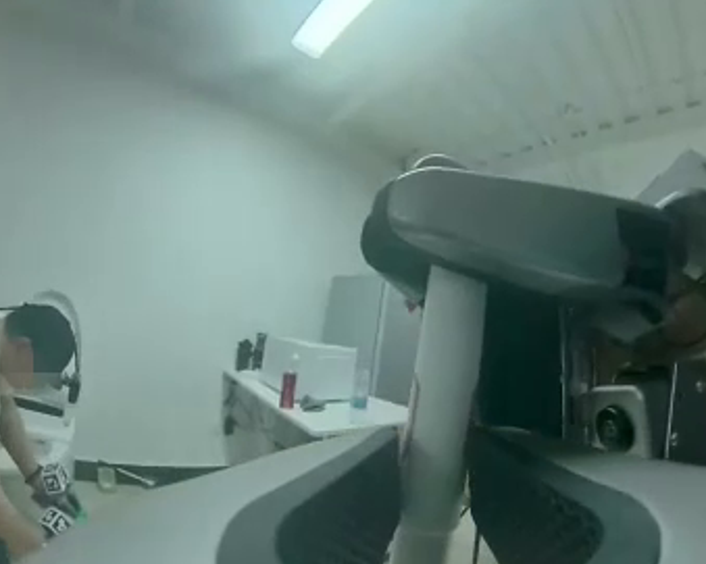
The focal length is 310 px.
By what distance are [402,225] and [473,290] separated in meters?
0.035

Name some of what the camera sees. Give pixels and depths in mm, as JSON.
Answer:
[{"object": "pale handle shaft", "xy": [448, 369], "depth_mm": 106}]

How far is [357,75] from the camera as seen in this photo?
2168 millimetres

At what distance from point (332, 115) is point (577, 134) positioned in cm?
214.2

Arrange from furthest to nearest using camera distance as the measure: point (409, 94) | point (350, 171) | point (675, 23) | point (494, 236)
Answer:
1. point (350, 171)
2. point (409, 94)
3. point (675, 23)
4. point (494, 236)

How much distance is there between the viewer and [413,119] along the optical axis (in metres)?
2.536

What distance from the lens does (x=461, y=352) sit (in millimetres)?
106

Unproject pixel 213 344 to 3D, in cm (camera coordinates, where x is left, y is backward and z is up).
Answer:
(87.5, -195.9, -38.8)

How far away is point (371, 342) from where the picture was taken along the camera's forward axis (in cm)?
197.4

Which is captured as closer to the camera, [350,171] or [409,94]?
[409,94]

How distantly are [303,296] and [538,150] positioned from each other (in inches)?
96.54

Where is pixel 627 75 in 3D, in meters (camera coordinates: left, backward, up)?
(-1.791, -1.350, 1.433)

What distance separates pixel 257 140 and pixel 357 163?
889 millimetres

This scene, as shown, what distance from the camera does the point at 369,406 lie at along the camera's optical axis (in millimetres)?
1477

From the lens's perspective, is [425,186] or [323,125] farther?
[323,125]

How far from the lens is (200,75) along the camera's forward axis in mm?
1924

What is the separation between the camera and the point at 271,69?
2.229m

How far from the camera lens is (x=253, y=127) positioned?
2.148m
